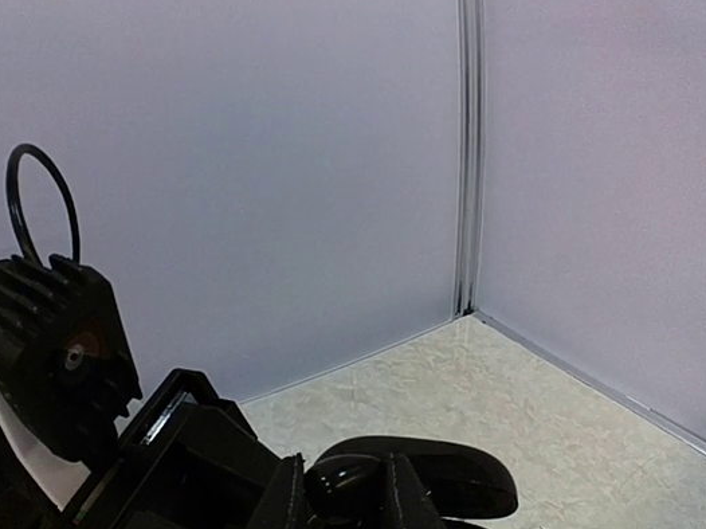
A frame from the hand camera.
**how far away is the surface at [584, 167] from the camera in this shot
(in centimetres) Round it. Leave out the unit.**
59

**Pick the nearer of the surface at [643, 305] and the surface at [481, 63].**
surface at [643, 305]

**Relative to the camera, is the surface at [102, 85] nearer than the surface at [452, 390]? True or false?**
true

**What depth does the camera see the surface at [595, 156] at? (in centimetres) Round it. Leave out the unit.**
57

